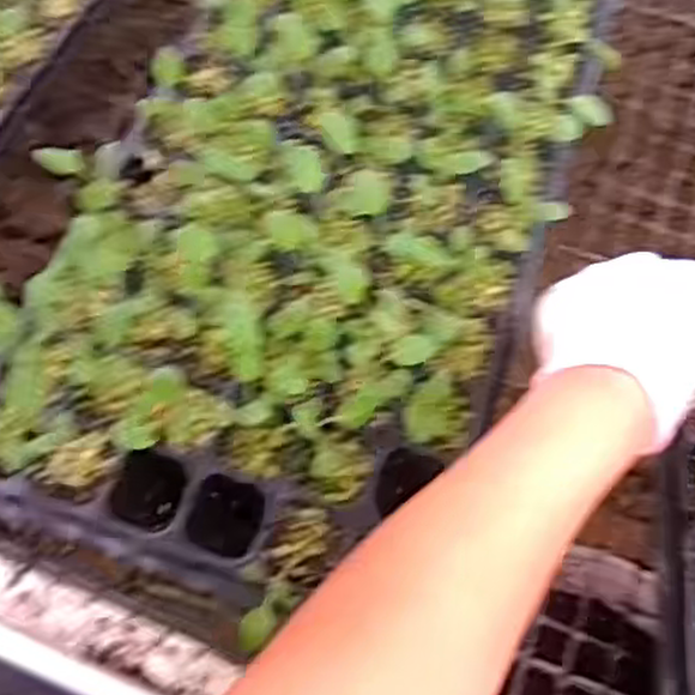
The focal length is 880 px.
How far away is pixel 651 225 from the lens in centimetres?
55.6

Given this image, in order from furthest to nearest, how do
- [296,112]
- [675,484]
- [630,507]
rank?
[296,112] → [630,507] → [675,484]

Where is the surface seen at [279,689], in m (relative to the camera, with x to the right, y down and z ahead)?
(-0.020, 0.105, 0.288)

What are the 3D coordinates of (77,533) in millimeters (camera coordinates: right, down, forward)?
(-139, 94, 478)

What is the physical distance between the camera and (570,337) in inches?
16.67

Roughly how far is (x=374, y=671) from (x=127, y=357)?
258 millimetres

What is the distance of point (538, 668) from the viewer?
0.46 meters

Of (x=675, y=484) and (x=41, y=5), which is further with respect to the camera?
(x=41, y=5)

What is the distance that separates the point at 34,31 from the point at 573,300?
1.336ft

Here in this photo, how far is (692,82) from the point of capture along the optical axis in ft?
1.95

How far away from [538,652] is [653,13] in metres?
0.45

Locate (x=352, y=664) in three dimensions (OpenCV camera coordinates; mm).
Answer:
(3, 100, 294)

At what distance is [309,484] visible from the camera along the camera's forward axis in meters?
0.47

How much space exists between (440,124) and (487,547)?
0.28m

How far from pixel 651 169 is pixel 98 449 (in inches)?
15.27

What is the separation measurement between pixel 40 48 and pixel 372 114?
234 millimetres

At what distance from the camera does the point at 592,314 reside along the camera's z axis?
0.43 m

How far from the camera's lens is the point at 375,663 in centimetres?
29.7

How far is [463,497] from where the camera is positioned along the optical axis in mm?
352

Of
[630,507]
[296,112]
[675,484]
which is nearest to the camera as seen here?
[675,484]

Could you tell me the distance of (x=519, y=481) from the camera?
0.35m

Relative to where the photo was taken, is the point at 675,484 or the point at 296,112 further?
the point at 296,112
